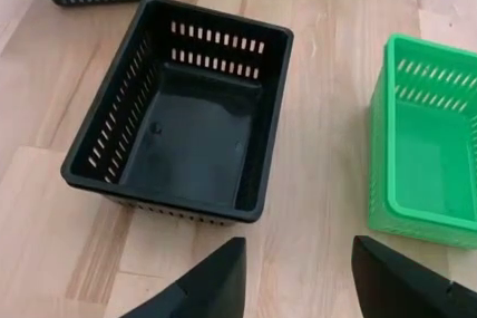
Tell me how much farther the gripper must advance to line up with the bright green basket seen at <460, 184>.
Roughly 18.1 cm ahead of the tips.
Is the fingertip distance to the black basket seen at <171, 151> shorter than 30 cm?
Yep
Must the jaws be moved left so they line up with the bright green basket seen at <460, 184>?
Nope
